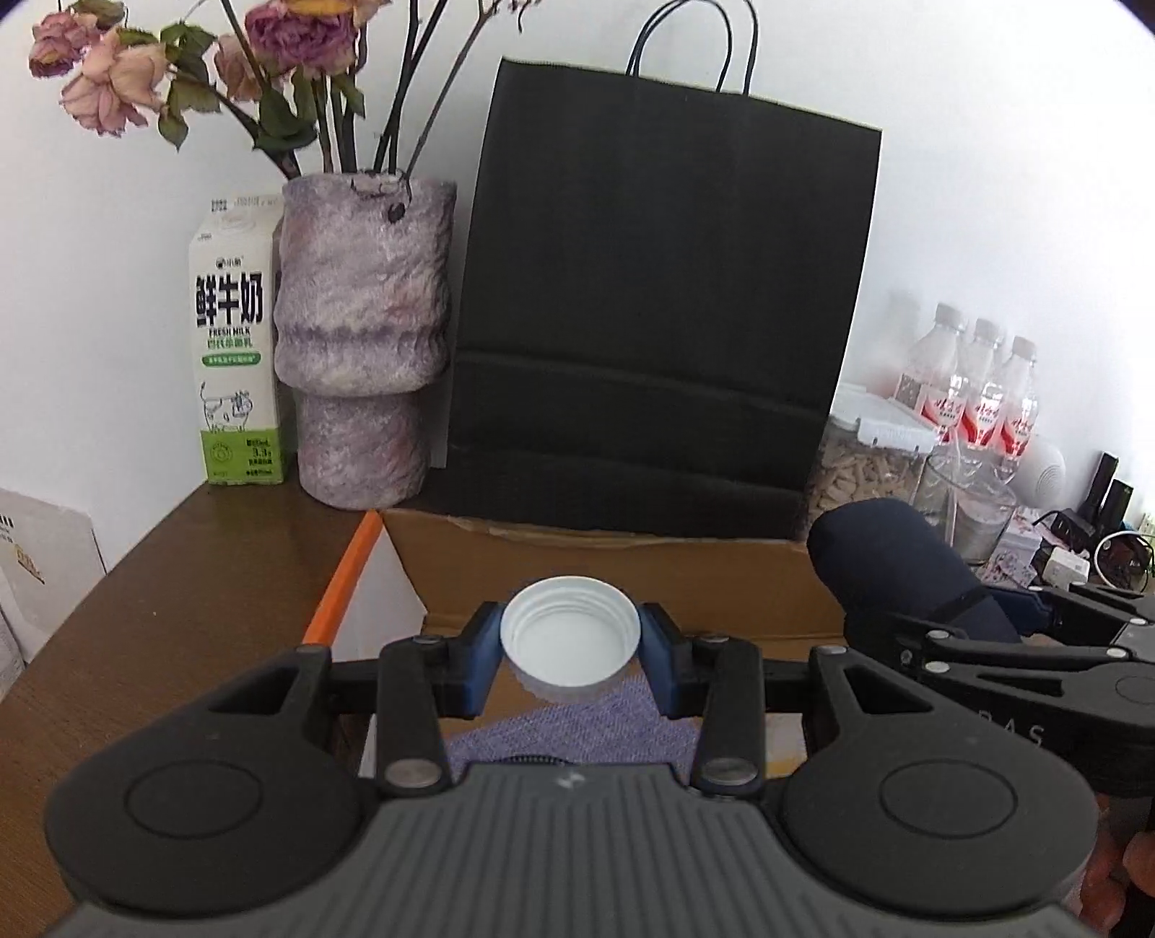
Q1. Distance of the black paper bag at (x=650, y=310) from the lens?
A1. 12.9 in

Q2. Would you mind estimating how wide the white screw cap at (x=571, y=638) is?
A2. 1.4 in

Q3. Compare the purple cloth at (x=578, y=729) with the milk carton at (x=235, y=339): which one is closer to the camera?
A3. the purple cloth

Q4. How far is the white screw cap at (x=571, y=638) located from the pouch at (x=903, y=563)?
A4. 5.4 in

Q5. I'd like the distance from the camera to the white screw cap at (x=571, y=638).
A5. 5.3 in

